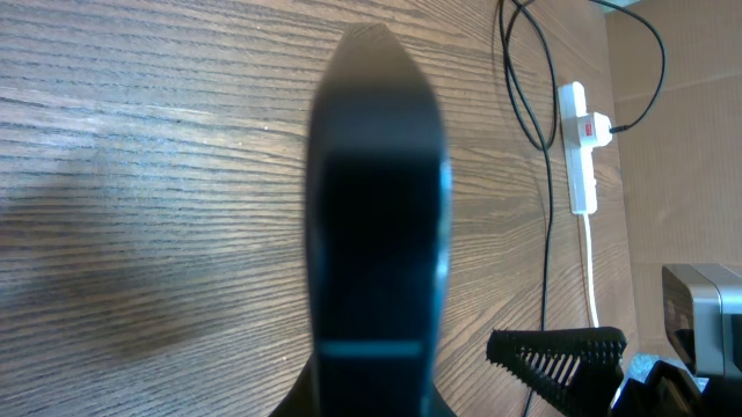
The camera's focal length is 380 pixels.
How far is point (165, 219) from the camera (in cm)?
17.3
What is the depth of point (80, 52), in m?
0.155
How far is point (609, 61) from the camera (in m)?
0.860
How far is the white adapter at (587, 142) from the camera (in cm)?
60.5
